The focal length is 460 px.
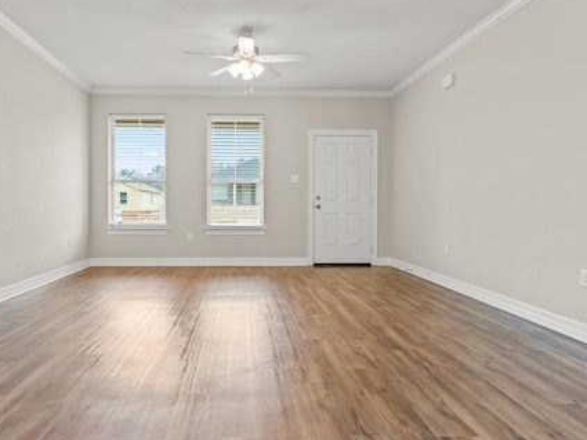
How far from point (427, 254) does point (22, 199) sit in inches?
191

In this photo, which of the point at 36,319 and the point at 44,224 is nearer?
the point at 36,319

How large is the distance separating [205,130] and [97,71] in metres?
1.79

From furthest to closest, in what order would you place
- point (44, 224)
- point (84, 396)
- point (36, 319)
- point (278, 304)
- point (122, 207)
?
point (122, 207), point (44, 224), point (278, 304), point (36, 319), point (84, 396)

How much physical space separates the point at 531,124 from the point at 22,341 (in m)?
4.19

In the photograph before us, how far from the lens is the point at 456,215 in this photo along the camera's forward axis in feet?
17.4

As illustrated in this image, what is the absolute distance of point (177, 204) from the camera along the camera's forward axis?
710 cm

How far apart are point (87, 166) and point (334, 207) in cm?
389

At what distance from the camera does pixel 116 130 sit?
702 cm

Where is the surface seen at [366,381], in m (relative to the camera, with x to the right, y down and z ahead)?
(0.37, 0.83, 2.43)

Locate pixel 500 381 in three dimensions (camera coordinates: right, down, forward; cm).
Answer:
(105, 83, 249)

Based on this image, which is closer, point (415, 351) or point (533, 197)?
point (415, 351)

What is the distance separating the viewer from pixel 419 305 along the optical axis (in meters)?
4.38

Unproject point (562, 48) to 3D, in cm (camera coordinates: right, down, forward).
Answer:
(199, -128, 358)

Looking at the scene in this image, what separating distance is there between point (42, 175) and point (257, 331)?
3496mm

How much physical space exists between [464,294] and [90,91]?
590 cm

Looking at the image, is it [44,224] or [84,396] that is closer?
[84,396]

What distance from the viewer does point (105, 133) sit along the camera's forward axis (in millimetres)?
6919

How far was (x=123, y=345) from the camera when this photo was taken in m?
2.93

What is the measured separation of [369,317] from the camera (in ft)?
12.6

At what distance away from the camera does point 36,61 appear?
5.00 meters

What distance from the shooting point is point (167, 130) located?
23.2ft

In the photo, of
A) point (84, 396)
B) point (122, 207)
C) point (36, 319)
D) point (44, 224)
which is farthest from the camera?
point (122, 207)
